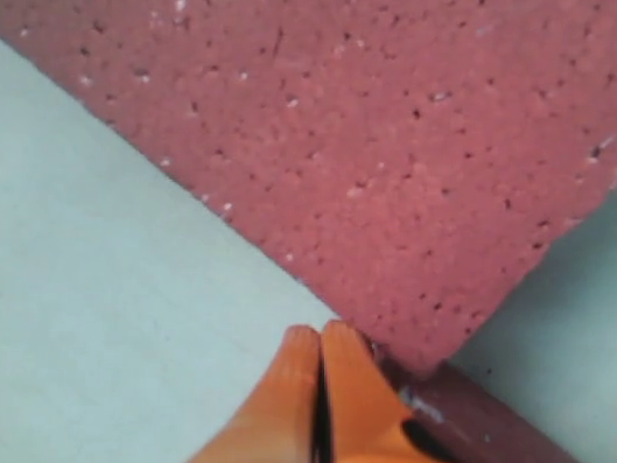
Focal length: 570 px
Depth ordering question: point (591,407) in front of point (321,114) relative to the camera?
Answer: no
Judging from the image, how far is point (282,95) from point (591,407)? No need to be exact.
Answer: around 11 centimetres
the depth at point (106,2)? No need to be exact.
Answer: around 11 centimetres
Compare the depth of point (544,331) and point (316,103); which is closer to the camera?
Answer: point (316,103)
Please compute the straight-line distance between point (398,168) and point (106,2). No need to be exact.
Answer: around 6 centimetres
